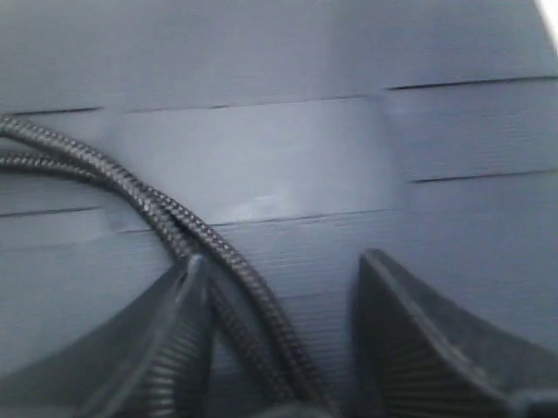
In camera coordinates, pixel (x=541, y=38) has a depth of seven inches.
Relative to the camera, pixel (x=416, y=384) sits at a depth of three inches.
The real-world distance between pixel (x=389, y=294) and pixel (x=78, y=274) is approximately four inches.
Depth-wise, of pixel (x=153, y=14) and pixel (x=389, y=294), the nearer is pixel (x=389, y=294).
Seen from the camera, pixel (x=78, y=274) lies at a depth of six inches.
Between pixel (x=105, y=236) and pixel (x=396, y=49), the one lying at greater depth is pixel (x=396, y=49).
